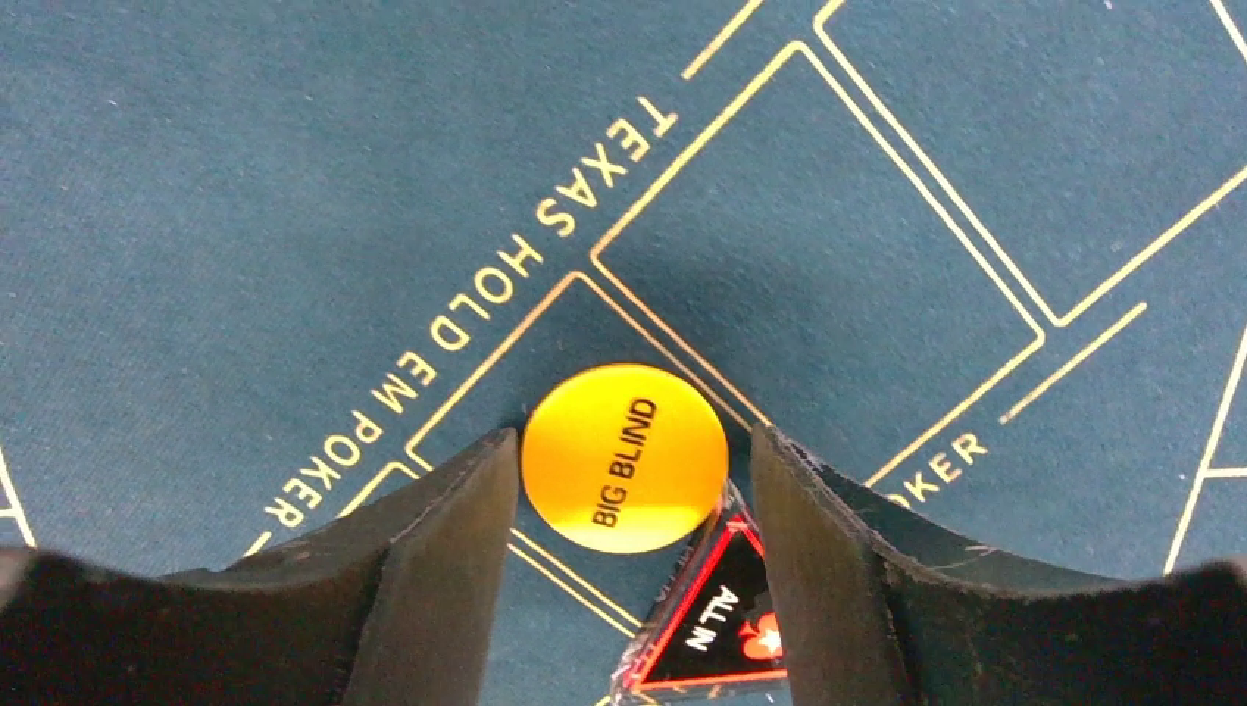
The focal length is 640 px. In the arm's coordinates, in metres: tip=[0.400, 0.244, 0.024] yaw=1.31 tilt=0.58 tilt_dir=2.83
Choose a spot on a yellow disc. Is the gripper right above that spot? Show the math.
Yellow disc: pixel (625, 441)
Where the gripper would land: (627, 470)
Gap right in the picture ~ 0.000 m
Gap up in the picture ~ 0.007 m
Picture right, in the arm's axes = (cos(yaw), sin(yaw)) = (cos(1.31), sin(1.31)) = (0.258, 0.966)
Picture up, in the arm's axes = (-sin(yaw), cos(yaw)) = (-0.966, 0.258)
Move = gap right * picture right + gap up * picture up = 0.000 * (0.258, 0.966) + 0.007 * (-0.966, 0.258) = (-0.007, 0.002) m
New position = tip + move = (0.400, 0.244) + (-0.007, 0.002) = (0.393, 0.246) m
Distance to move = sqrt((-0.007)**2 + 0.002**2) = 0.007 m
Lined up (within 0.02 m)? 0.007 < 0.02, so yes
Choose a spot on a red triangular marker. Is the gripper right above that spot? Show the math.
Red triangular marker: pixel (703, 653)
Where the gripper would land: (627, 470)
Gap right in the picture ~ 0.020 m
Gap up in the picture ~ -0.053 m
Picture right, in the arm's axes = (cos(yaw), sin(yaw)) = (cos(1.31), sin(1.31)) = (0.258, 0.966)
Picture up, in the arm's axes = (-sin(yaw), cos(yaw)) = (-0.966, 0.258)
Move = gap right * picture right + gap up * picture up = 0.020 * (0.258, 0.966) + (-0.053) * (-0.966, 0.258) = (0.056, 0.006) m
New position = tip + move = (0.400, 0.244) + (0.056, 0.006) = (0.456, 0.250) m
Distance to move = sqrt(0.056**2 + 0.006**2) = 0.056 m
Lined up (within 0.02 m)? 0.056 >= 0.02, so no
